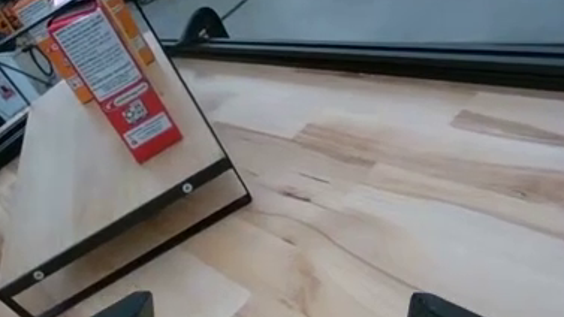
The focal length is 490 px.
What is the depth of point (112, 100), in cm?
36.3
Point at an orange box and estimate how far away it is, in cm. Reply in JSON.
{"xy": [86, 32], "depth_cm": 33.3}
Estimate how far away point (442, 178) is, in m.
0.310
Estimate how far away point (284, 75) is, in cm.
50.3
